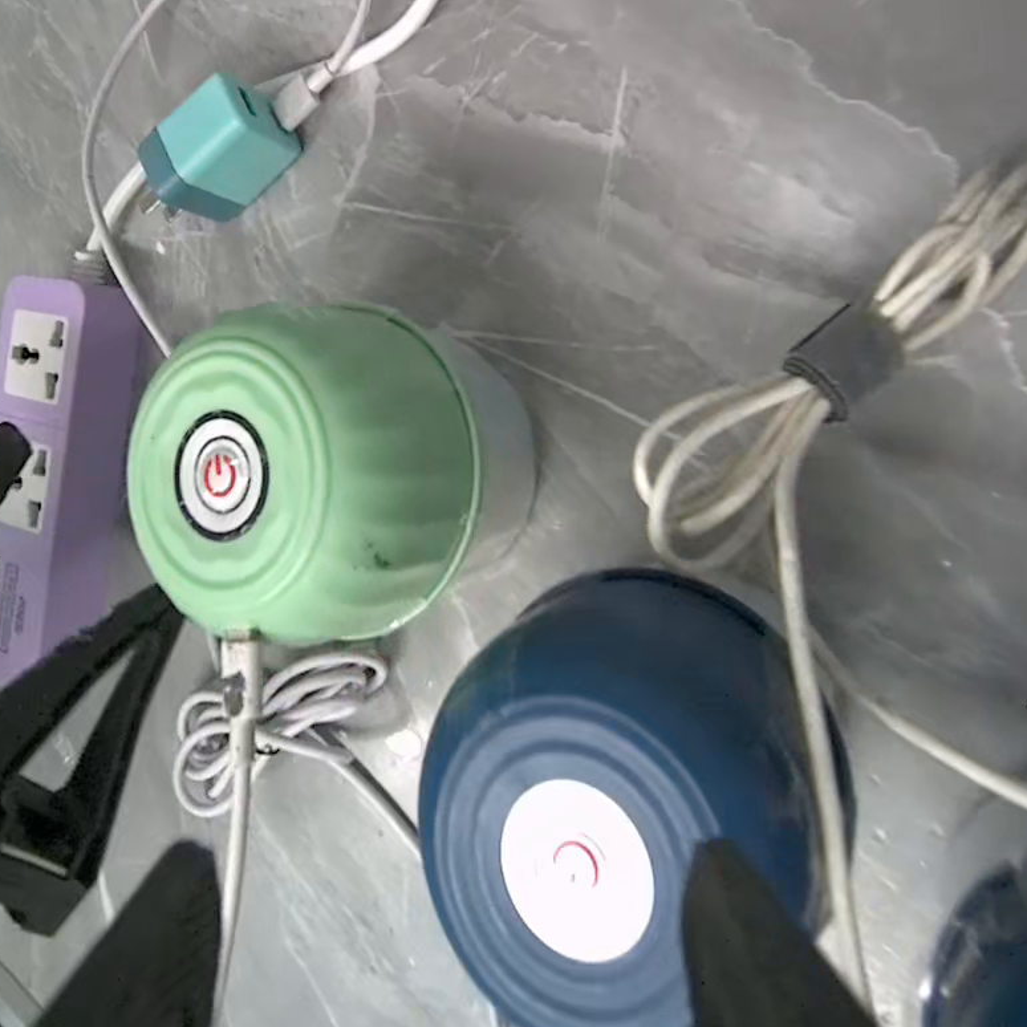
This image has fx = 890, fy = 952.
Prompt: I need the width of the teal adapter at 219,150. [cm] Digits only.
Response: 5.2

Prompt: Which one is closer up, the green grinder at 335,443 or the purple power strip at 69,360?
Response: green grinder

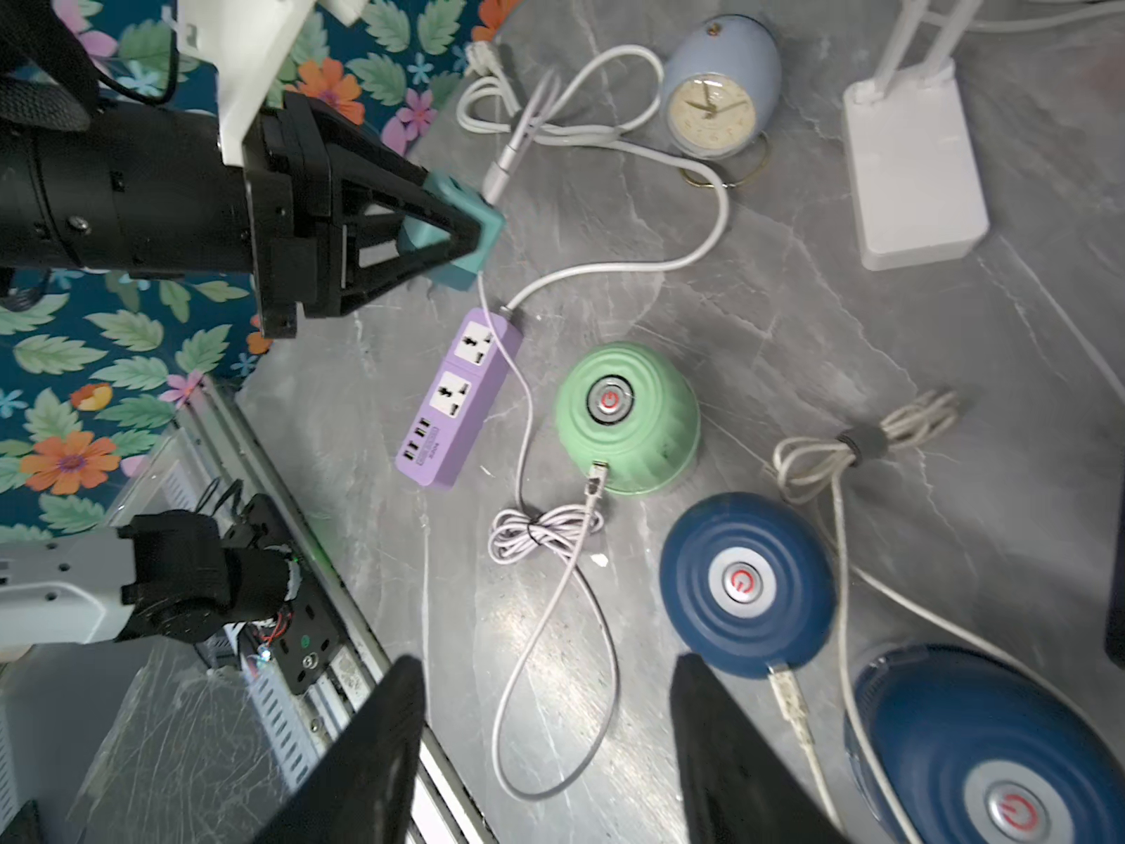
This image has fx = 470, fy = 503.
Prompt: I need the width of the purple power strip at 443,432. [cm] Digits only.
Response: 5.7

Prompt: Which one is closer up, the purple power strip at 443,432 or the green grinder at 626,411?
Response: green grinder

